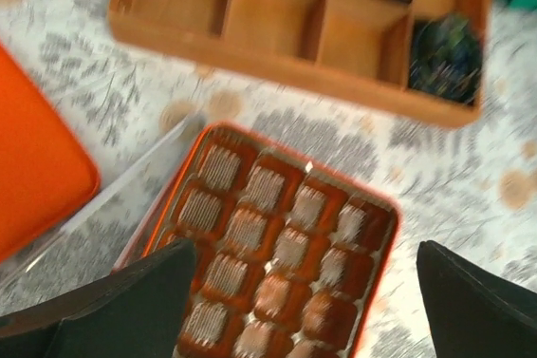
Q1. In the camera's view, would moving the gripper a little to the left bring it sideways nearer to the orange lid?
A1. Yes

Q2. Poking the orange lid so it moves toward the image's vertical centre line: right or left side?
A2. Left

